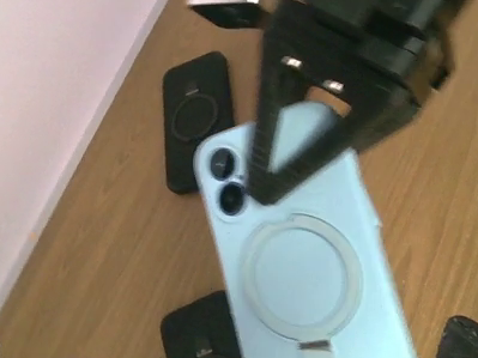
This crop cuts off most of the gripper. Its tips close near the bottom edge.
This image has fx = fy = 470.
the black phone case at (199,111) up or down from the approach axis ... down
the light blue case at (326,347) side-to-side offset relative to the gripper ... 4.9cm to the right
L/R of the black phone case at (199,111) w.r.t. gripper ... left
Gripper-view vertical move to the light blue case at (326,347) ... down
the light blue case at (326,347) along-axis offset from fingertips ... 7.8cm
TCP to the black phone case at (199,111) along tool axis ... 38.8cm
